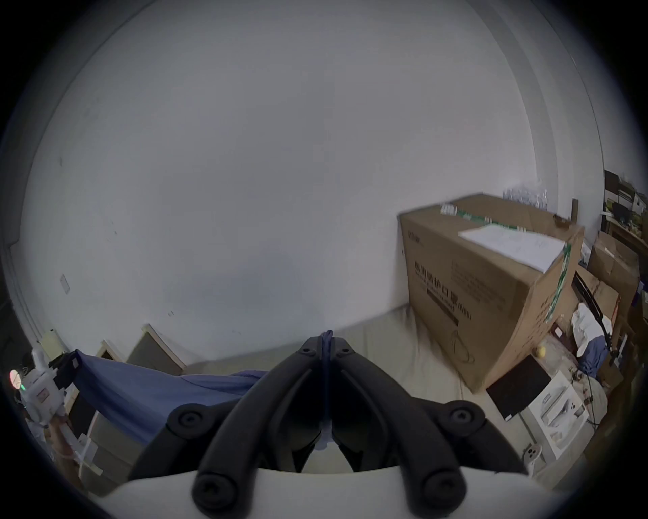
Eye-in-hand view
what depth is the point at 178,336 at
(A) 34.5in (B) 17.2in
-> A
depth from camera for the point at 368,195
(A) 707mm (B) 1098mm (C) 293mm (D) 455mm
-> A
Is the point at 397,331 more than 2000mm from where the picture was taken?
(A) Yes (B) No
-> B
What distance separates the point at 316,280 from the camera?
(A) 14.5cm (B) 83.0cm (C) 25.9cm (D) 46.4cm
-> B
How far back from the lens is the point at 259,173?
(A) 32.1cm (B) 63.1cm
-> B
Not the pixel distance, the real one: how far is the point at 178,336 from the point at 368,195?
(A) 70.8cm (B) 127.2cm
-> B
